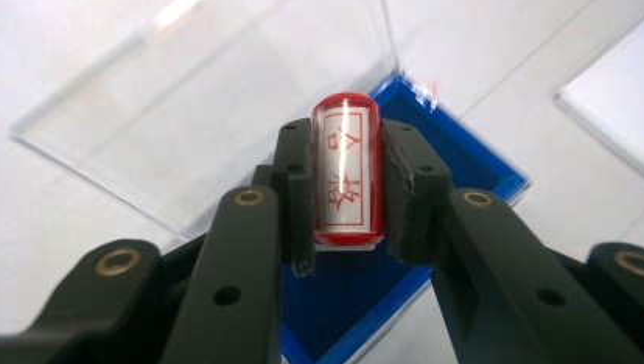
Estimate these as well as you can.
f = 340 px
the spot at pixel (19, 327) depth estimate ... 0.171 meters
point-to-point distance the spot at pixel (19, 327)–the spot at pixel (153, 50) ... 0.171 meters
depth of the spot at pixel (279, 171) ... 0.085 meters
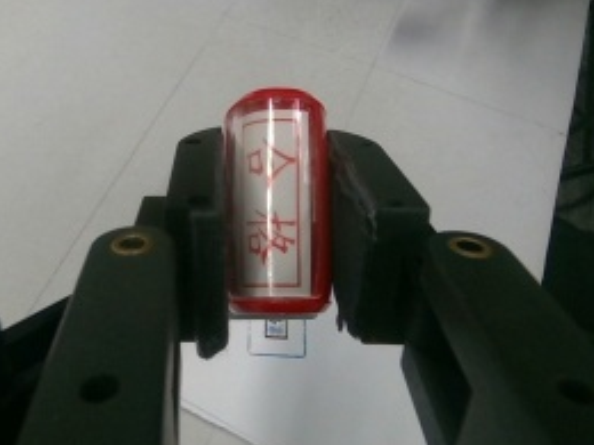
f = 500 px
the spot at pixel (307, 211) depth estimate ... 0.104 meters
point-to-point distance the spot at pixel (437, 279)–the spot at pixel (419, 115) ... 0.211 meters
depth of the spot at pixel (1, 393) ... 0.060 meters
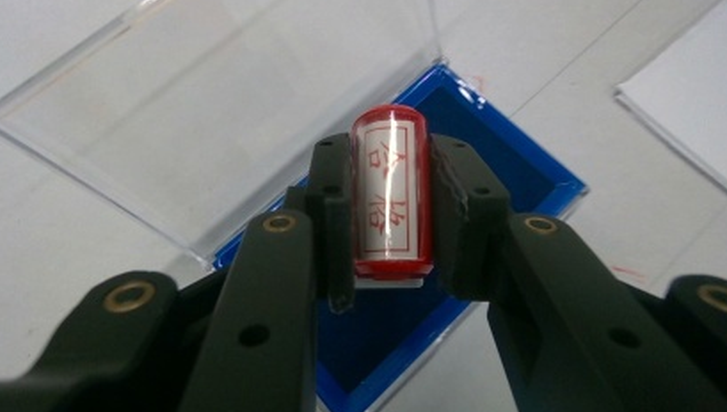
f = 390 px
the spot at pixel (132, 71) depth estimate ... 0.200 meters
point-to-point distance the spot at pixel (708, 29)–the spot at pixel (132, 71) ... 0.291 meters
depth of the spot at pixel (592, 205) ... 0.170 meters
